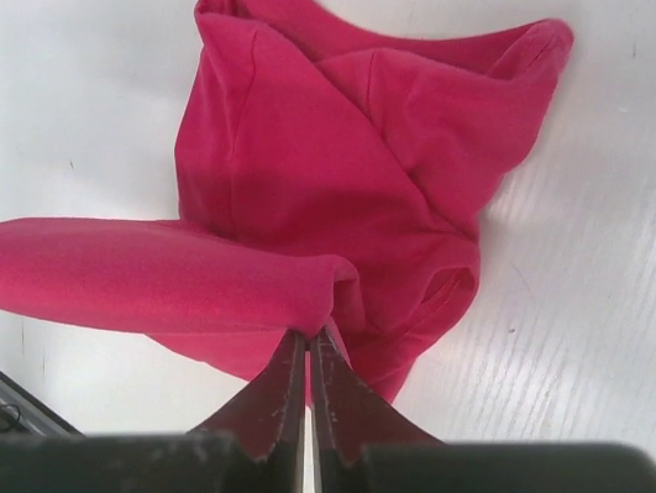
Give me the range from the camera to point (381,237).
About 286 mm.

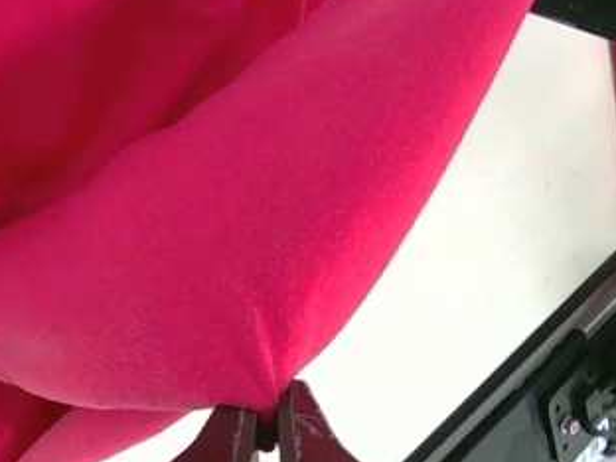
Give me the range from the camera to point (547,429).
About 549 mm.

